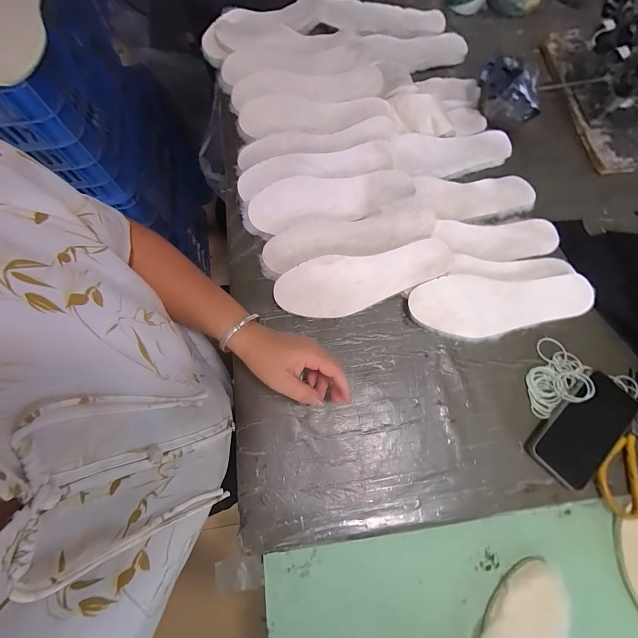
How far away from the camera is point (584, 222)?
52.2 centimetres

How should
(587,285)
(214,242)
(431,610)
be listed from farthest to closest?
(214,242)
(587,285)
(431,610)

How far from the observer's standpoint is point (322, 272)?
0.45 meters

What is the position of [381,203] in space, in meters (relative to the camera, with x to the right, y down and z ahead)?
(0.100, -0.184, 0.485)

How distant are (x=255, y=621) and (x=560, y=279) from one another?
1.29m

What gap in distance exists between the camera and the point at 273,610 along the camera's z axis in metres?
0.40

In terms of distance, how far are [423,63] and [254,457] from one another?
76.7 cm

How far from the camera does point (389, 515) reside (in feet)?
1.26

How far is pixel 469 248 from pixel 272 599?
1.892ft

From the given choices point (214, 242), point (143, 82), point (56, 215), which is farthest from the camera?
point (214, 242)

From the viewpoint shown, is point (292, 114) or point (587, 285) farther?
point (292, 114)

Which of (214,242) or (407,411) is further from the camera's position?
(214,242)

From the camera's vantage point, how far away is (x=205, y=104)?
0.99 m

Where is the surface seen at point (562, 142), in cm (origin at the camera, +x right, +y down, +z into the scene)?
(45.3, -32.8, 56.9)

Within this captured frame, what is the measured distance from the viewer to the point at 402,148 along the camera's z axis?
51.6 cm

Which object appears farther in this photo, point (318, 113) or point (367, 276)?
point (318, 113)

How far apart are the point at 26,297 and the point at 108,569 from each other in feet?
0.64

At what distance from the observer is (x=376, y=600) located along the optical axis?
1.329 ft

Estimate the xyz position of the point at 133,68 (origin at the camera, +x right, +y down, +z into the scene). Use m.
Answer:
(-0.504, -0.681, 0.832)

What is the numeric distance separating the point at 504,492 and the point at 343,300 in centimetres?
32.8

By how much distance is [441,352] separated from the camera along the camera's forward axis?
1.486ft

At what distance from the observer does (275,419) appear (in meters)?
0.42

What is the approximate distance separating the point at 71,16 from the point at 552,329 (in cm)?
106.2
